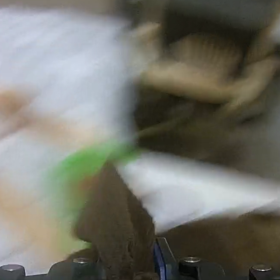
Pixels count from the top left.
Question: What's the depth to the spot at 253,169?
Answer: That's 148.3 centimetres.

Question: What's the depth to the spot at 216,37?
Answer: That's 99.8 centimetres.

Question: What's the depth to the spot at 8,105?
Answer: That's 43.2 centimetres.

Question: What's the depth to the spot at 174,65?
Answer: That's 103.2 centimetres.

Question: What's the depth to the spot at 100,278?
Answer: That's 9.2 centimetres.

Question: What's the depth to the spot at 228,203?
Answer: That's 33.6 centimetres.

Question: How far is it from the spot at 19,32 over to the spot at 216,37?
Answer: roughly 61.3 centimetres

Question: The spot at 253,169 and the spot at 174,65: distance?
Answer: It's about 73.7 centimetres.

